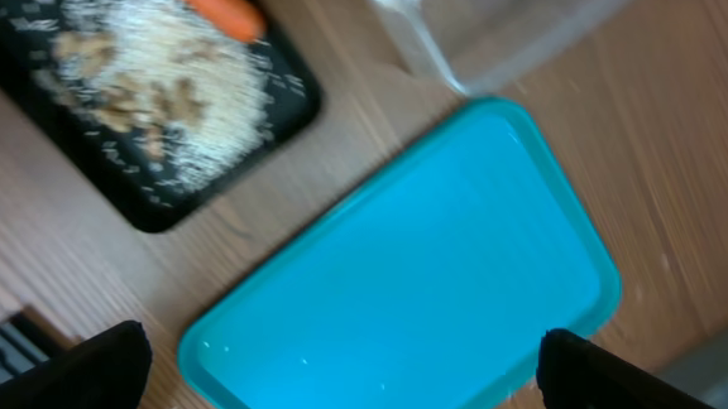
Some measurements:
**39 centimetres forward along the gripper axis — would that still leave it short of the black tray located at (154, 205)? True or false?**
false

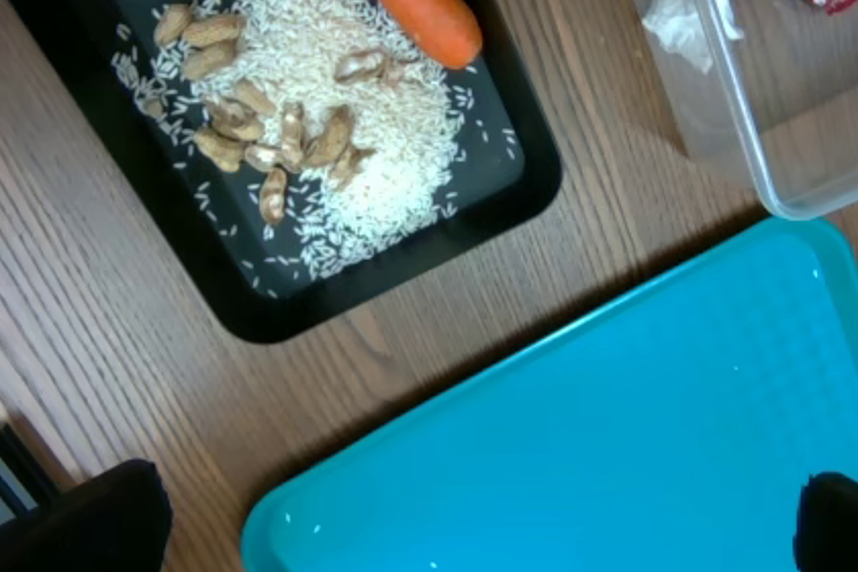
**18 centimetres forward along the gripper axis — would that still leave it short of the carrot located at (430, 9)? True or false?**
true

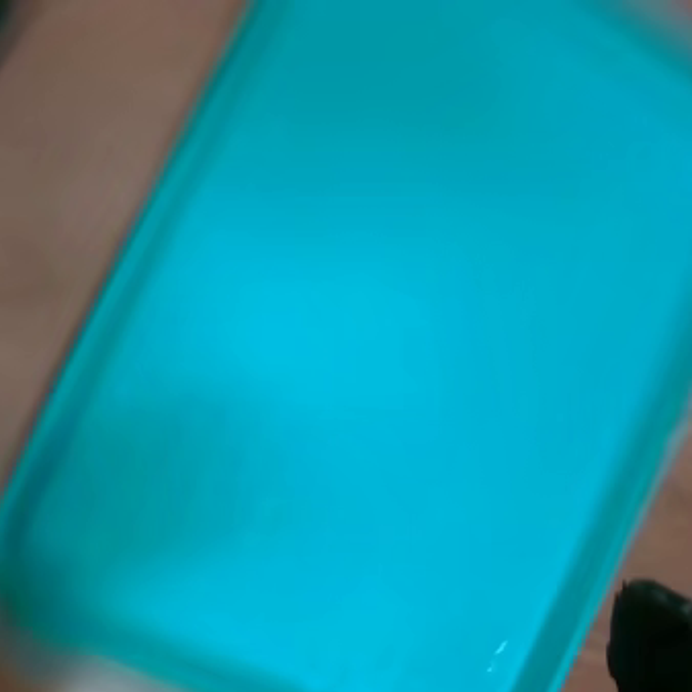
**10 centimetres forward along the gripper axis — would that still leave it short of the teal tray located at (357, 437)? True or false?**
true

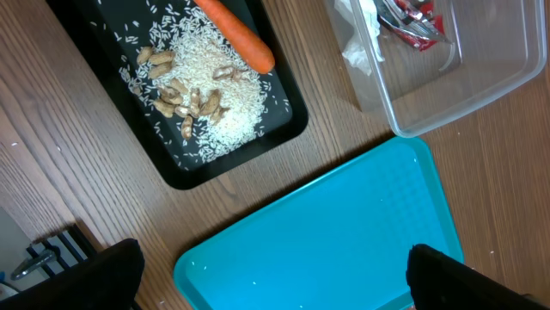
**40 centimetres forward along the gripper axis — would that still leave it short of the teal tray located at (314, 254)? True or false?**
false

